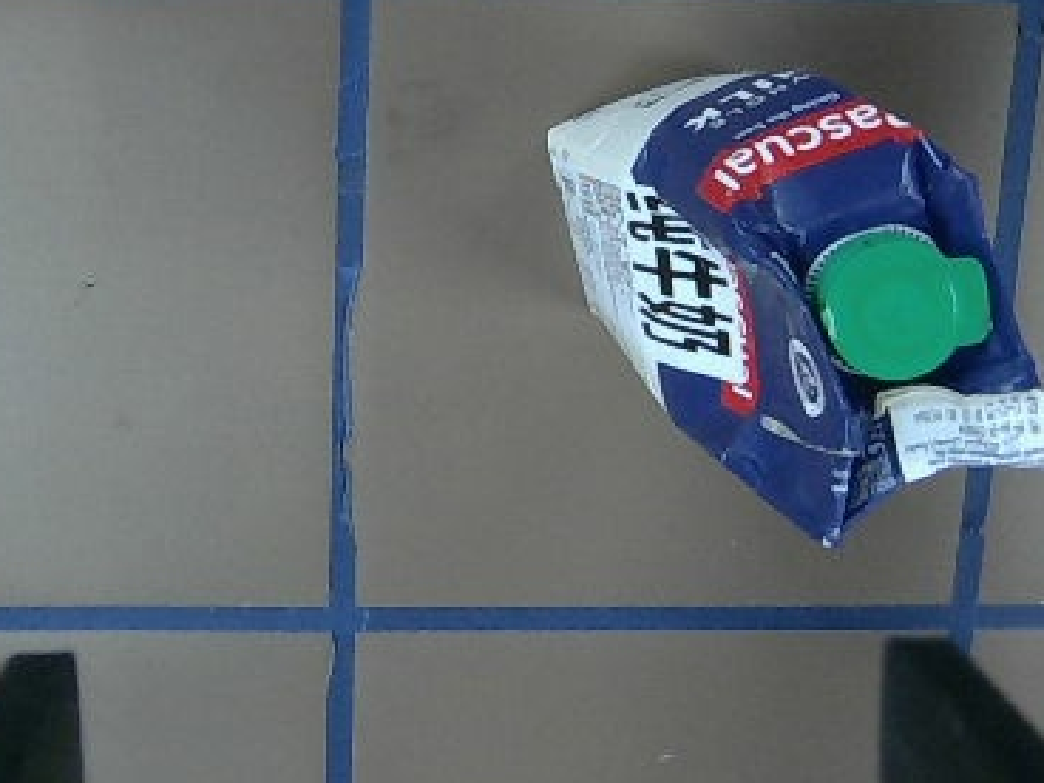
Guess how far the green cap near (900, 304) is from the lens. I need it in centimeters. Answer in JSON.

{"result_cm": 28.2}

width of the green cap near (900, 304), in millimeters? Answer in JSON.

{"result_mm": 35}

